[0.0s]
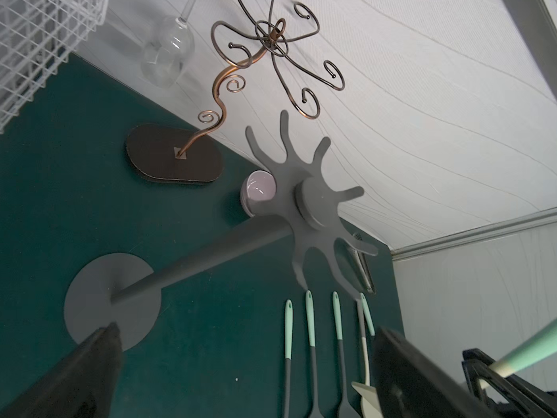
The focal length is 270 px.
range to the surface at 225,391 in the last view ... 47.6 centimeters
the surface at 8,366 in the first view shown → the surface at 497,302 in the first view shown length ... 107.9 centimeters
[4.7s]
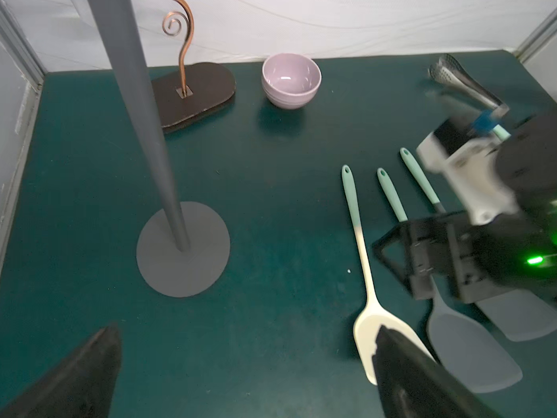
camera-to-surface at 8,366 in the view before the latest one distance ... 30.0 centimeters
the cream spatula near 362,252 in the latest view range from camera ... 43.7 centimeters
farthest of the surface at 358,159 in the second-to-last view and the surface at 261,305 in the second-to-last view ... the surface at 358,159 in the second-to-last view
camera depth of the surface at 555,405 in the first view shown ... 27.9 centimeters
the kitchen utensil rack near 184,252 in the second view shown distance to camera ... 38.9 centimeters
